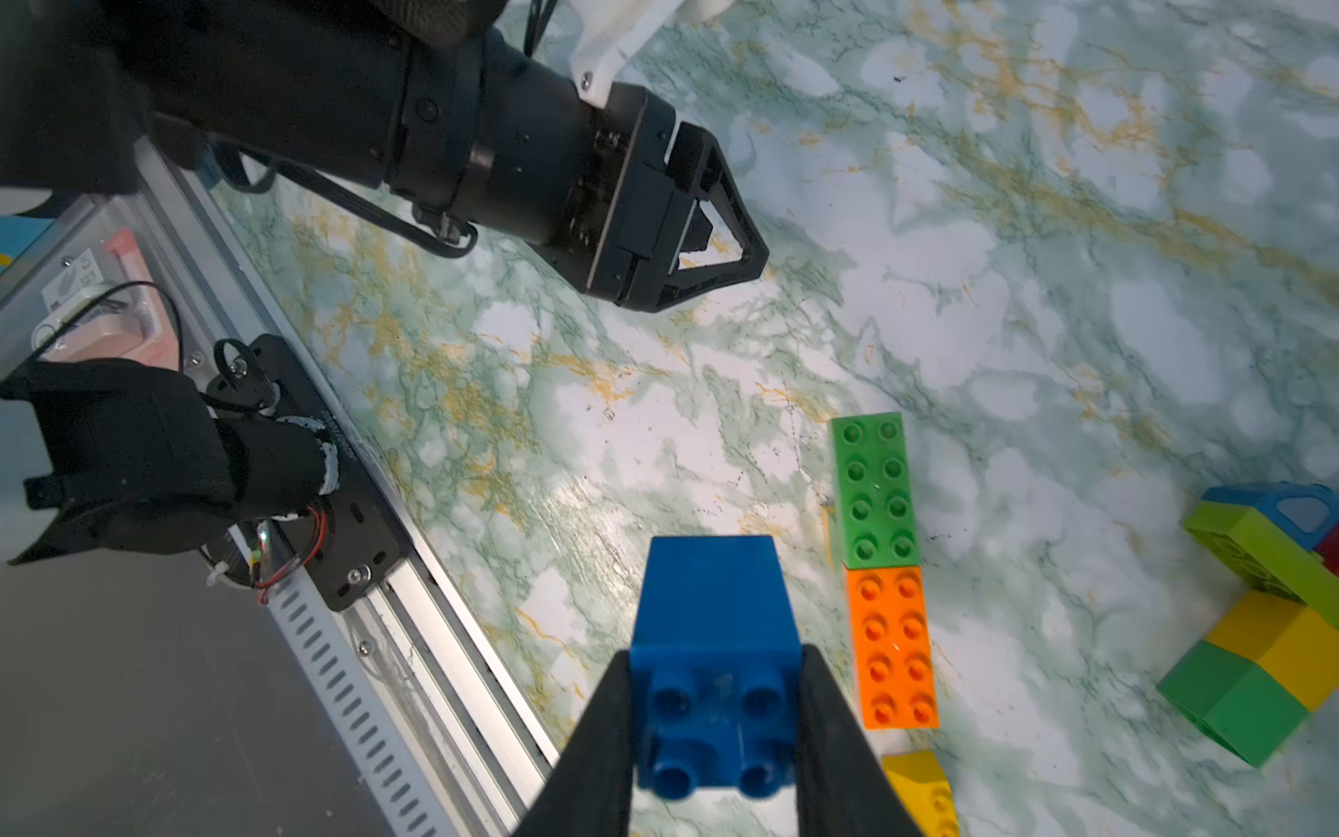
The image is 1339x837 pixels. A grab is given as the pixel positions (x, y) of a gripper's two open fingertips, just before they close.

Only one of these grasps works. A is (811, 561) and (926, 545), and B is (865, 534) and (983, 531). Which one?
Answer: A

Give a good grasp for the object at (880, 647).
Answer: [[812, 559], [927, 551]]

